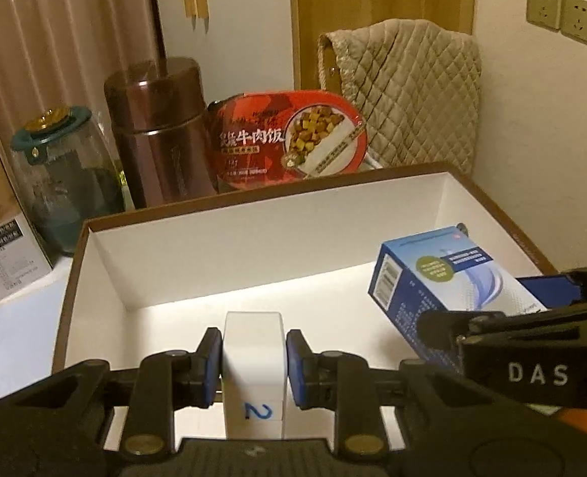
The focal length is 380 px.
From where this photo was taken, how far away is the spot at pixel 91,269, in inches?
10.6 in.
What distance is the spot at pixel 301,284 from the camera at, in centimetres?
38.0 cm.
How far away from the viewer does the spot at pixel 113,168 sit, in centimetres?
41.3 cm.
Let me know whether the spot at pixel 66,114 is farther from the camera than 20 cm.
Yes.
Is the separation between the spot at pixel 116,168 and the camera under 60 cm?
Yes.
